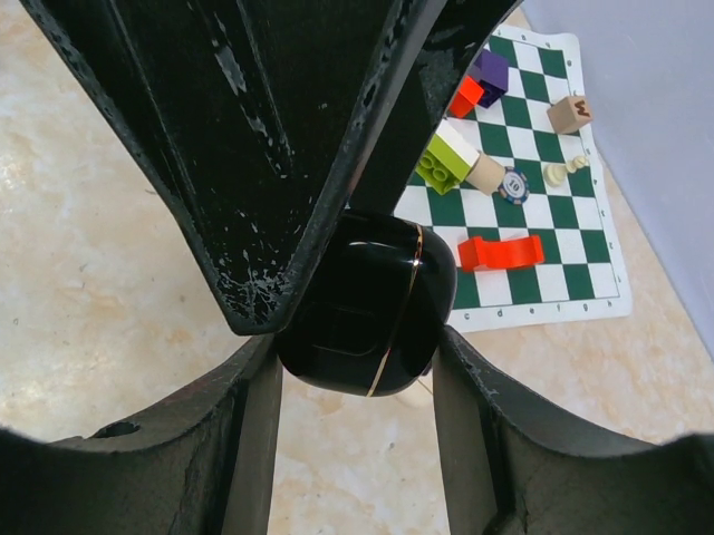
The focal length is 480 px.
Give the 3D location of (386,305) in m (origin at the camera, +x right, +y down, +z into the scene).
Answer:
(0.007, 0.009, 0.118)

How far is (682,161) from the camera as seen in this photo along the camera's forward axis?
514 millimetres

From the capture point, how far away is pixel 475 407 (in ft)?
0.284

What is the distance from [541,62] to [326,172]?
1.824ft

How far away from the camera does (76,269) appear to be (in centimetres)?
30.2

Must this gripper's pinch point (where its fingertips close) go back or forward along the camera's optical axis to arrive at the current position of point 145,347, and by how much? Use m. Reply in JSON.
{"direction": "forward", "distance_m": 0.157}

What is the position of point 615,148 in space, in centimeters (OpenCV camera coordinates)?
(31.0, -14.2, 56.5)

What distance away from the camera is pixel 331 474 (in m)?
0.332

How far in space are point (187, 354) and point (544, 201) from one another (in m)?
0.369

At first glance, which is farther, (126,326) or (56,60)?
(56,60)

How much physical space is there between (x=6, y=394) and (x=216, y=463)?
26.5 centimetres

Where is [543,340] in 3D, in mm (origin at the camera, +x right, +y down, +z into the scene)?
(174, 68, 441)

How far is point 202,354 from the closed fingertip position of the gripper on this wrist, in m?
0.201

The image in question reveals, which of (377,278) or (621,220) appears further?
(621,220)

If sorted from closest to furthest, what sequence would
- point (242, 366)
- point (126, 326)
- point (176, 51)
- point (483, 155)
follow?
point (176, 51), point (242, 366), point (126, 326), point (483, 155)

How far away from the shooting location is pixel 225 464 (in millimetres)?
79

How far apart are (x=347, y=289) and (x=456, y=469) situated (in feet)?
0.156

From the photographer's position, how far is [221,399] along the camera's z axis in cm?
8.9

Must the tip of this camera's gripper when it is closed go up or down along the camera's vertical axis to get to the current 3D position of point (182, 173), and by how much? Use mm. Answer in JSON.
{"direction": "up", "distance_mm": 38}

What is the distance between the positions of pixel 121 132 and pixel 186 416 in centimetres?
4.8

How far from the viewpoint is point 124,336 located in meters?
0.303

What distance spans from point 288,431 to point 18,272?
0.192 metres

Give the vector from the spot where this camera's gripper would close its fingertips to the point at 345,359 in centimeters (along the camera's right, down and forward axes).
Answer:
(-0.4, 0.2, -2.4)

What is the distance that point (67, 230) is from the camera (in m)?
0.306

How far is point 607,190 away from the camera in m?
0.537

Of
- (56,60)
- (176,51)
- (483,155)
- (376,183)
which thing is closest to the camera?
(176,51)

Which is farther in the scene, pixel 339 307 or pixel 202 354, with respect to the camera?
pixel 202 354
